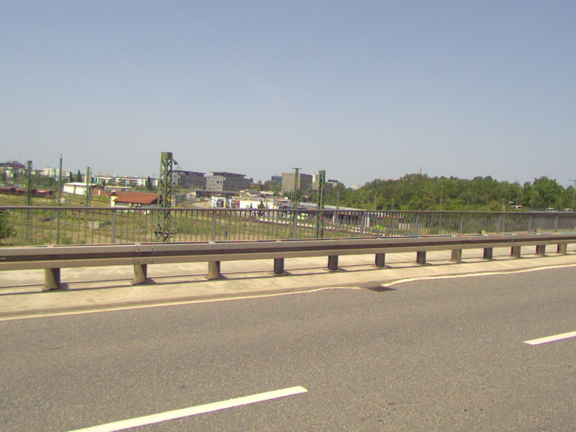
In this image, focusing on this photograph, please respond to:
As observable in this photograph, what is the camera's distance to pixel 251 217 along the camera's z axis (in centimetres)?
1187

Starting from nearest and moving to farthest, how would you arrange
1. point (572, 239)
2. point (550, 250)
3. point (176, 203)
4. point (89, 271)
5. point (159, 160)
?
point (89, 271) < point (176, 203) < point (550, 250) < point (572, 239) < point (159, 160)

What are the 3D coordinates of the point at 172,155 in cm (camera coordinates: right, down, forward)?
(-528, -265, 2140)

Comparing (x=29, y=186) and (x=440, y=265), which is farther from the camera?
(x=29, y=186)

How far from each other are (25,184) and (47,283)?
60667 millimetres

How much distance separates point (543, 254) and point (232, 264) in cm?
921

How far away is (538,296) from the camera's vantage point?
815cm

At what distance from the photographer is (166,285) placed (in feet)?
24.7

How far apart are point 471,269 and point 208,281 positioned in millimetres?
6182

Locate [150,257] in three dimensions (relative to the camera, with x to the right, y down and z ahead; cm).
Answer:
(-218, 63, 747)

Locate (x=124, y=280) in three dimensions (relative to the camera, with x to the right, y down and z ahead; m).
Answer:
(-2.62, 0.98, 7.52)

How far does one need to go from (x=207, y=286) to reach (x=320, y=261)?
10.7 ft

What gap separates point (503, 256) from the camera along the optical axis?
12.8m

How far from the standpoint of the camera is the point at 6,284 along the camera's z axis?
22.2ft

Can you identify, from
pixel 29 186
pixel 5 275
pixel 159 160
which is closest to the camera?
pixel 5 275

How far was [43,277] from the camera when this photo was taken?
6929 millimetres

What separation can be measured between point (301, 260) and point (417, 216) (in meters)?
6.71

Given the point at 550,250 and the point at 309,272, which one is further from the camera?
the point at 550,250

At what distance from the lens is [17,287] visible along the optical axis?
667cm

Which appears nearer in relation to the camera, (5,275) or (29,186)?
(5,275)

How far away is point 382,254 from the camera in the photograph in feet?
37.8

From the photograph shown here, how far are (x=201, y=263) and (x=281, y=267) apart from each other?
1.54 m

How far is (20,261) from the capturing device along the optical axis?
647 centimetres
